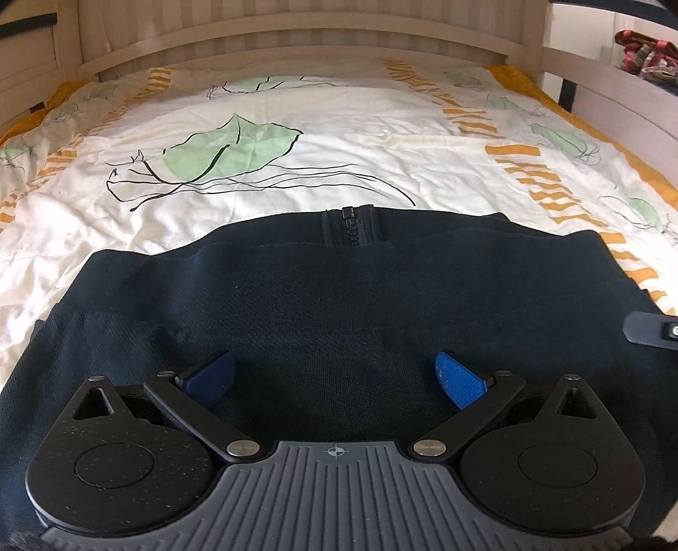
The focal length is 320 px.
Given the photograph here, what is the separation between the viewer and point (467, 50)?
0.90m

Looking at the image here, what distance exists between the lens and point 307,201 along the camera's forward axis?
275 millimetres

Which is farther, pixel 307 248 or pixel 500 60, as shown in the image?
pixel 500 60

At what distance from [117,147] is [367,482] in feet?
2.08

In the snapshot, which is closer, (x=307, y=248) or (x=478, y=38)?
(x=307, y=248)

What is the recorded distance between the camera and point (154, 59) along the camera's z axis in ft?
2.71

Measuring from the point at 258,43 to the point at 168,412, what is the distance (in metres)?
1.23

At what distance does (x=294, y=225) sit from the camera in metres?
0.18

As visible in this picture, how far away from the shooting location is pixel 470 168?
341 millimetres

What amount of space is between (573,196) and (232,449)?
1.452ft

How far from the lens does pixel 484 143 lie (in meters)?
0.39

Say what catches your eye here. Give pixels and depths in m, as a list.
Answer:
- zip (351, 226): 0.175 m

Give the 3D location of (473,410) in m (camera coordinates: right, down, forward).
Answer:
(0.037, 0.034, 0.073)

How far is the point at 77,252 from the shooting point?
0.22m

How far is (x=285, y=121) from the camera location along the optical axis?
0.47m

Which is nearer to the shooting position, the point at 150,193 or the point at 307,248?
the point at 307,248

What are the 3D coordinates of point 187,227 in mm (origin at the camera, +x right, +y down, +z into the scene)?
(-129, -48, 252)

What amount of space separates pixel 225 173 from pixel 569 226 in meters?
0.38
